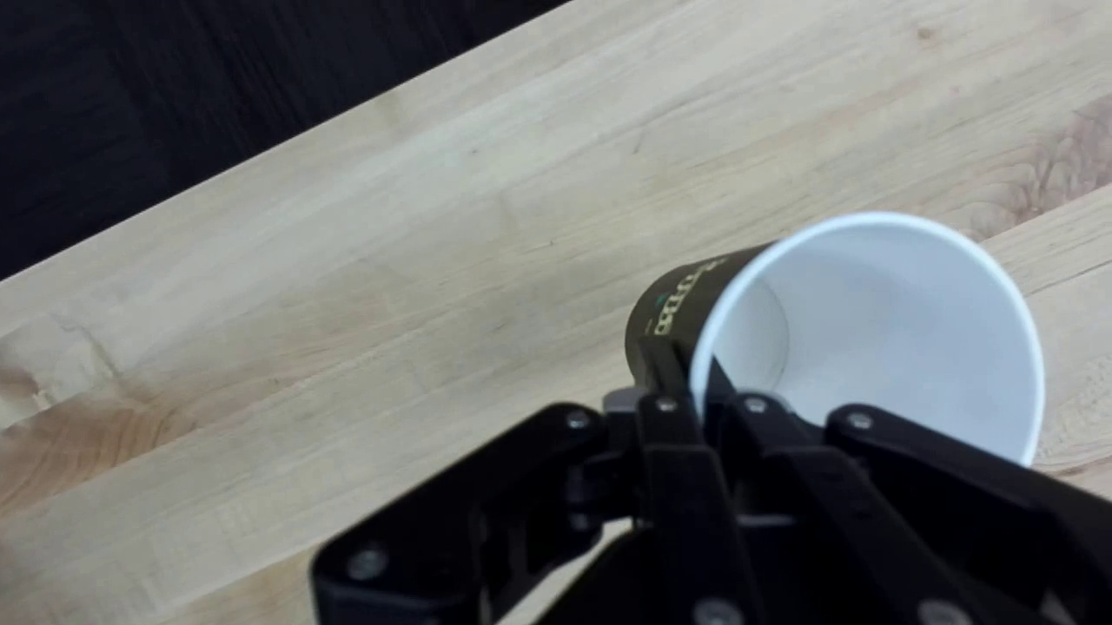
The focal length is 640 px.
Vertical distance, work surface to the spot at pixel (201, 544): 0.0cm
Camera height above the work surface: 32.7cm
